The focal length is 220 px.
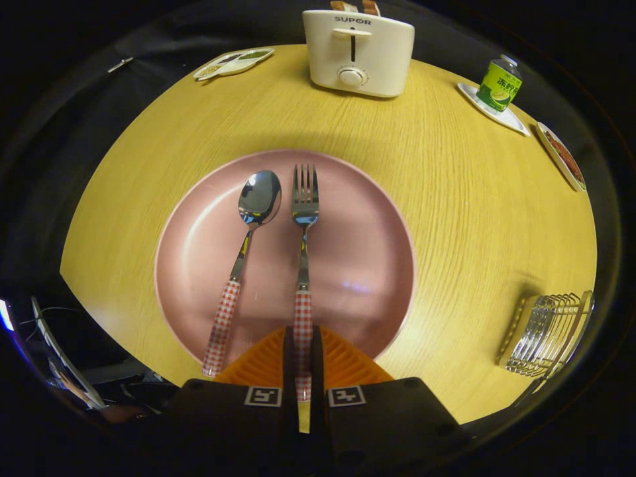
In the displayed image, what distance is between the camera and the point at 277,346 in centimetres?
11.0

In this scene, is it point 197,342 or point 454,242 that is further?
point 454,242

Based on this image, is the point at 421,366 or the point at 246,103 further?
the point at 246,103

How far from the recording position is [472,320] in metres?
0.15

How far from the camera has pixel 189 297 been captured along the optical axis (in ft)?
0.54

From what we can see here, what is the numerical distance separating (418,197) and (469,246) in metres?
0.07

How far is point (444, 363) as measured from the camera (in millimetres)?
138

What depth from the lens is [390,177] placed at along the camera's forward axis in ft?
0.62

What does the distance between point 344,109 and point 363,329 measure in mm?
271

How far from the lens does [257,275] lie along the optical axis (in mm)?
169

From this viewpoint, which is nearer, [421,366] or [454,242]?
[421,366]

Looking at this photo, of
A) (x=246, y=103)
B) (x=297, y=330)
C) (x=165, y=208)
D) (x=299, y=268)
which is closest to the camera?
(x=297, y=330)

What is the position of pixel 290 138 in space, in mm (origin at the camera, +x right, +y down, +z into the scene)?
(-28, -124, 211)

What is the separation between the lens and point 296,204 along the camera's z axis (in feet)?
0.57

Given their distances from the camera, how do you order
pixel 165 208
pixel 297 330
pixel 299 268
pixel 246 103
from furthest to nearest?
pixel 246 103 → pixel 165 208 → pixel 299 268 → pixel 297 330

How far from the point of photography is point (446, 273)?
0.16 meters

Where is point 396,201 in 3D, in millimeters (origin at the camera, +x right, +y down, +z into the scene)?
(70, -38, 183)

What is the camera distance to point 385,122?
212 mm

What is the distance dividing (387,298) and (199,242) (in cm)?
16.9

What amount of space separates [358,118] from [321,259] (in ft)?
0.63

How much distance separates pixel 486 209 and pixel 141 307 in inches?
15.39

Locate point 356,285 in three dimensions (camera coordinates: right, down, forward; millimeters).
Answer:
(30, 41, 160)

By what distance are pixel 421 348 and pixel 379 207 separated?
0.455 ft
